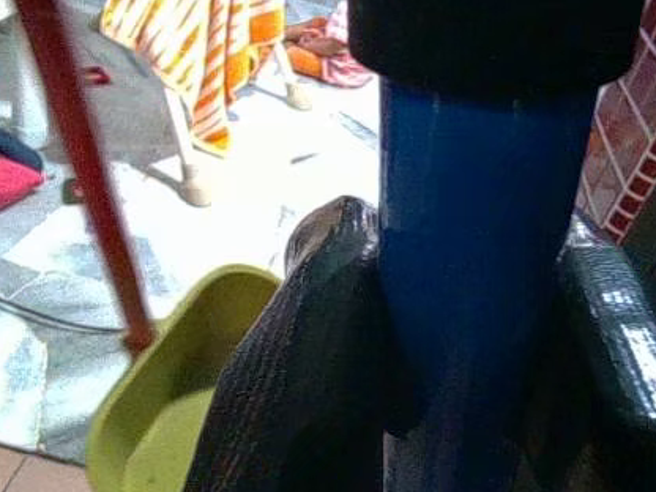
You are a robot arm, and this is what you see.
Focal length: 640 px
Along the viewing direction, how far away is the spot at pixel (207, 57)?
[A] 69.6 cm
[B] 130.1 cm
-> B
Does the spot at pixel (38, 260) appear deeper in the image than the spot at pixel (508, 265)?
[A] No
[B] Yes
-> B
Which one's nearer, the spot at pixel (447, 486) or the spot at pixel (270, 37)?
[A] the spot at pixel (447, 486)
[B] the spot at pixel (270, 37)
-> A
closer one? the spot at pixel (557, 182) / the spot at pixel (178, 95)
[A] the spot at pixel (178, 95)
[B] the spot at pixel (557, 182)
-> B
Calculate the distance from the spot at pixel (207, 57) to the spot at pixel (508, 265).
[A] 253.2 cm
[B] 132.4 cm
-> B
The spot at pixel (270, 37) is how far from the spot at pixel (38, 260)?
[A] 65.4 cm
[B] 33.4 cm
-> A
